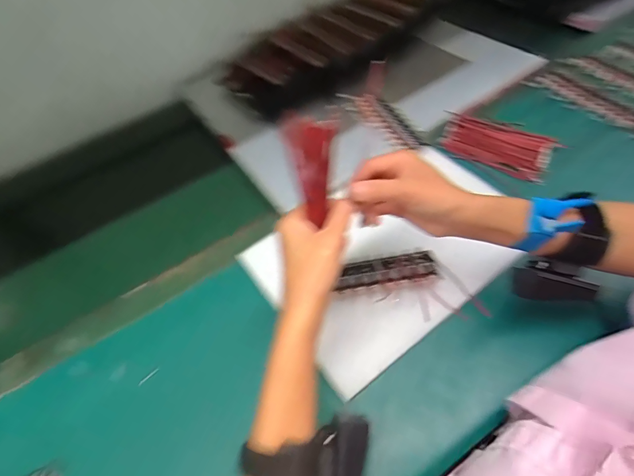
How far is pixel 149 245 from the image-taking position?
2.148ft

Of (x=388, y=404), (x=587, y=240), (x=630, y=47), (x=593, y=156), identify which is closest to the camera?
(x=587, y=240)

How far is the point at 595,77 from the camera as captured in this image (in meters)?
0.572

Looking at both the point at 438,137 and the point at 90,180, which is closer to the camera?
the point at 438,137

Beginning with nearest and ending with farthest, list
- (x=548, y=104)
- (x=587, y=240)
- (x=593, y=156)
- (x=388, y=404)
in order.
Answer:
1. (x=587, y=240)
2. (x=388, y=404)
3. (x=593, y=156)
4. (x=548, y=104)

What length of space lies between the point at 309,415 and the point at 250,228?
0.312m

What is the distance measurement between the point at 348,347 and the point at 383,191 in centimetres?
16.7

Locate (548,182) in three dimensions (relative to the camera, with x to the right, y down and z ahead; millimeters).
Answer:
(312, -75, 478)

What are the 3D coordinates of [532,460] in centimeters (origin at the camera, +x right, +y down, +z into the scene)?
(13.4, 13.8, 22.0)

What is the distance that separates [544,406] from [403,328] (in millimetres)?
135

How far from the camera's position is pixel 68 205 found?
608 millimetres

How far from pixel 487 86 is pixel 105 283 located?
799 mm

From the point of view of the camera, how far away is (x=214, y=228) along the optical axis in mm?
665

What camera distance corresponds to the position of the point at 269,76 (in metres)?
0.620

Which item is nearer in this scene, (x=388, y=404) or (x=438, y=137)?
(x=388, y=404)

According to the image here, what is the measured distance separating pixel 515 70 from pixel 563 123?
17.3 cm

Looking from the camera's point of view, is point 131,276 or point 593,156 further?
point 131,276

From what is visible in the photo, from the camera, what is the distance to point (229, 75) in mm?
668

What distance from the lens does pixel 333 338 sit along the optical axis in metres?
0.364

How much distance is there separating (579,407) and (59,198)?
73.8 cm

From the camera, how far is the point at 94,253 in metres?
0.626

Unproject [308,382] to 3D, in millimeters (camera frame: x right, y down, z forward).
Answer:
(-6, 104, 255)

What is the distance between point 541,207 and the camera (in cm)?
29.5
